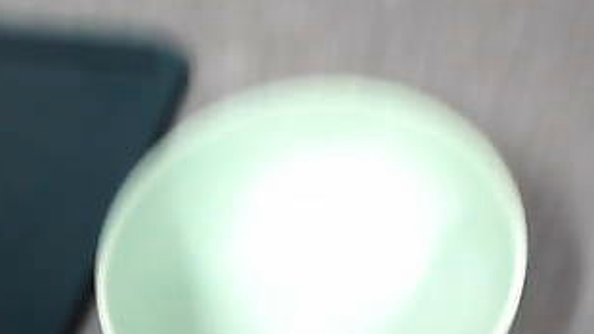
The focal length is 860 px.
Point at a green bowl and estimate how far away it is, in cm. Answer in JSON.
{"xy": [312, 254], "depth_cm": 33.8}
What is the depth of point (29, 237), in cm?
35.7
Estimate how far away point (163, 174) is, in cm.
30.8
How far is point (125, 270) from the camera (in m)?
0.290
